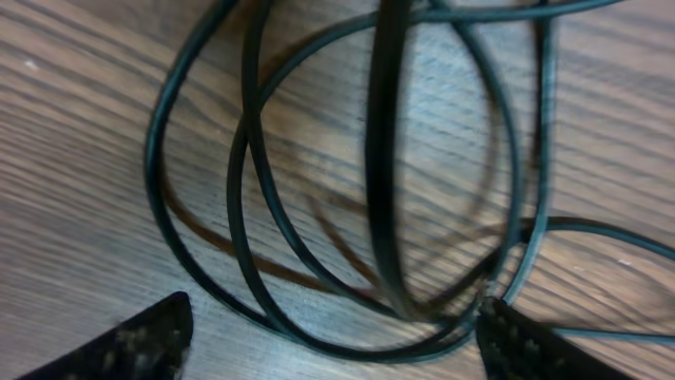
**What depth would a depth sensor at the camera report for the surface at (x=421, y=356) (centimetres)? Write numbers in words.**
Fifteen centimetres

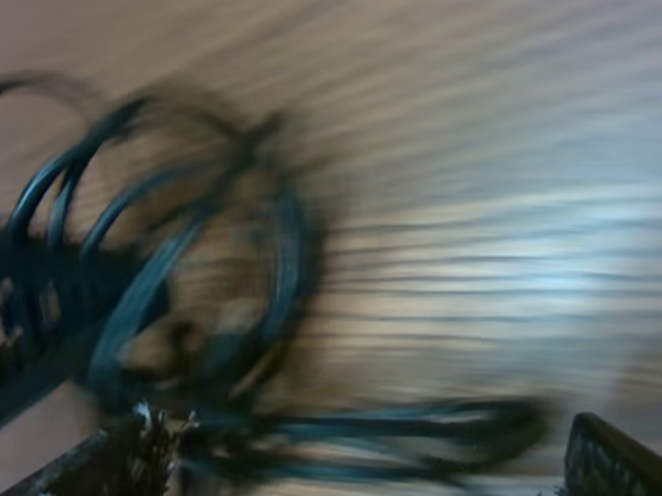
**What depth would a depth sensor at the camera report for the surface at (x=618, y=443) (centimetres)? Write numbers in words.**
Eight centimetres

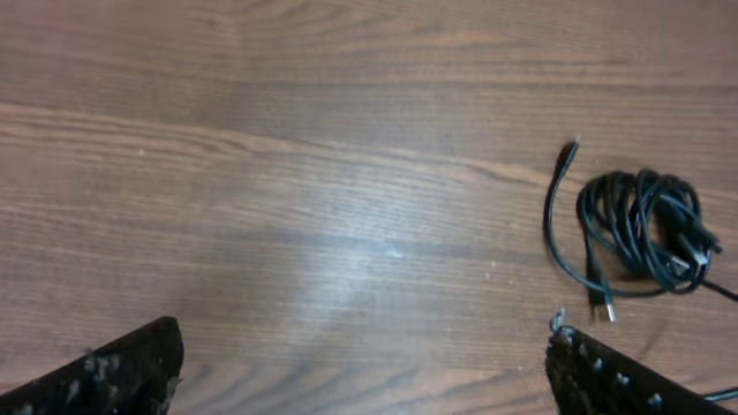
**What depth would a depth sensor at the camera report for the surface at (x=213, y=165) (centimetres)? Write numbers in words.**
Twenty-seven centimetres

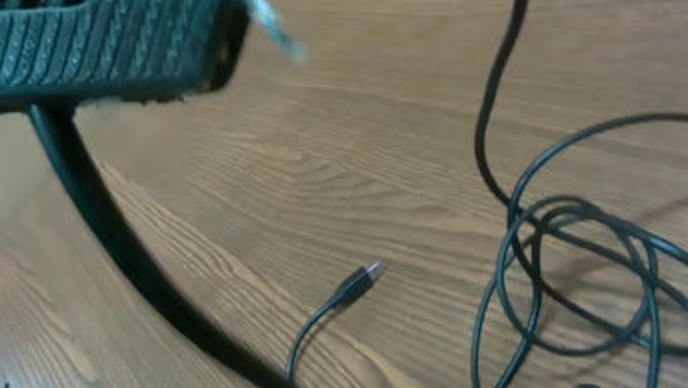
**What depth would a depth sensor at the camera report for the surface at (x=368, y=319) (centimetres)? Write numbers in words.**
Forty-three centimetres

